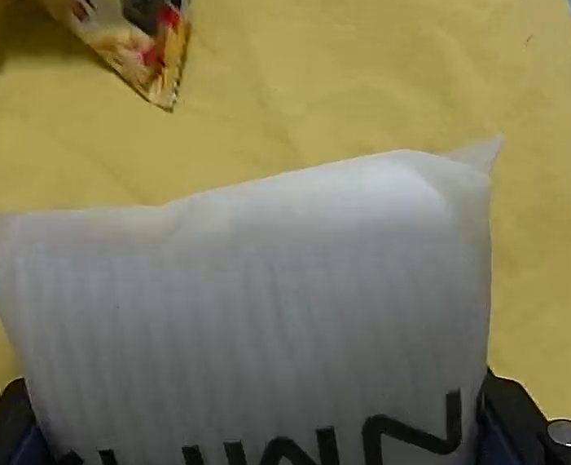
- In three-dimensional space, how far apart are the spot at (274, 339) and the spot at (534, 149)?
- About 90 mm.
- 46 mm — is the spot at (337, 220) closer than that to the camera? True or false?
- False.
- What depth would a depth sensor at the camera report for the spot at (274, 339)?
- About 78 mm.
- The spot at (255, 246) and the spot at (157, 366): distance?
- About 25 mm.
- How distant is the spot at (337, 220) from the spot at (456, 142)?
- About 58 mm.
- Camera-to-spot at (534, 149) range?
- About 123 mm.
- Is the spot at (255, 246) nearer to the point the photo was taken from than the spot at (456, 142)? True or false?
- True.
